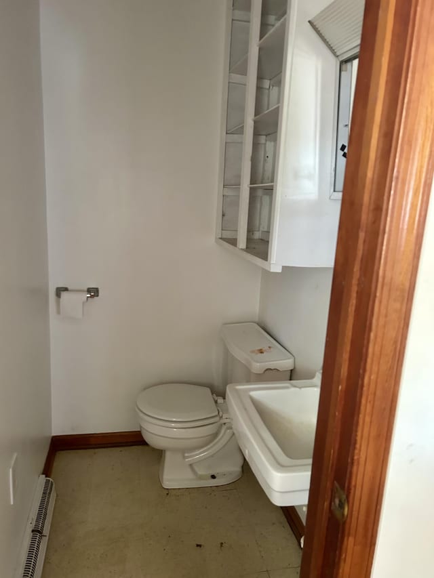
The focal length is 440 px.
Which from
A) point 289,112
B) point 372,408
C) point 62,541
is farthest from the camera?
point 62,541

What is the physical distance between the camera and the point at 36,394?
1.98 metres

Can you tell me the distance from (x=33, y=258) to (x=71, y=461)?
1149mm

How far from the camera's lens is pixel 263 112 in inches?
72.3

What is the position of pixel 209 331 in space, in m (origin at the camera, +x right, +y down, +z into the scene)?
(-0.04, 0.24, 2.53)

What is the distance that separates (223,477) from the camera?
7.39ft

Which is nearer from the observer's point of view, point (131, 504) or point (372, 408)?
point (372, 408)

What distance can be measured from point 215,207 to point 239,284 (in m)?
0.45

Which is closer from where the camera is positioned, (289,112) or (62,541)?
(289,112)

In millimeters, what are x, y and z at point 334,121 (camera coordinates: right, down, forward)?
(382, -544, 1444)

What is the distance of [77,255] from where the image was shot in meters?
2.27

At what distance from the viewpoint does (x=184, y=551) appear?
6.03 feet

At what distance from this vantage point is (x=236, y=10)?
2.13 m

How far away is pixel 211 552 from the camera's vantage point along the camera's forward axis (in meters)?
1.84

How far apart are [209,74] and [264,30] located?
501mm

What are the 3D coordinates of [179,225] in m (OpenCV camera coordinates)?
(-0.20, -0.34, 2.36)

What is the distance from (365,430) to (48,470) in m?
2.02

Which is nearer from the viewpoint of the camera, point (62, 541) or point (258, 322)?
point (62, 541)

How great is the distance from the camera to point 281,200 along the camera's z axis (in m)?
1.50

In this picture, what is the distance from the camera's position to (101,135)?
2.18 m

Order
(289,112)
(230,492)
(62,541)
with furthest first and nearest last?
(230,492), (62,541), (289,112)

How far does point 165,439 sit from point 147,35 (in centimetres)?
192

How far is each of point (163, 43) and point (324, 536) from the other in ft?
7.13
